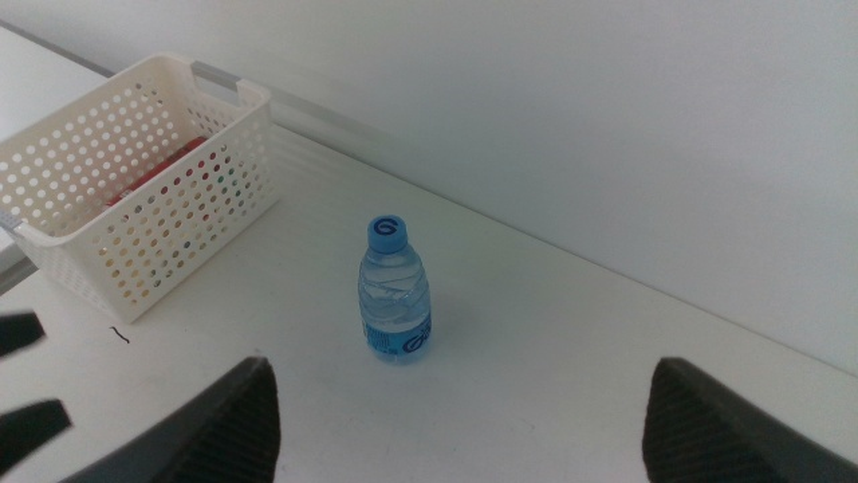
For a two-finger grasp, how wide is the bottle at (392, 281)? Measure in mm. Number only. 61
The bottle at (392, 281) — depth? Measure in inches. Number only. 20.1
